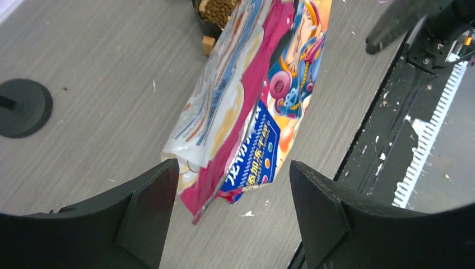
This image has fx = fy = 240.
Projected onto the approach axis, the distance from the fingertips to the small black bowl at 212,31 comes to three hundred forty-eight millimetres.
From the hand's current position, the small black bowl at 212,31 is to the left.
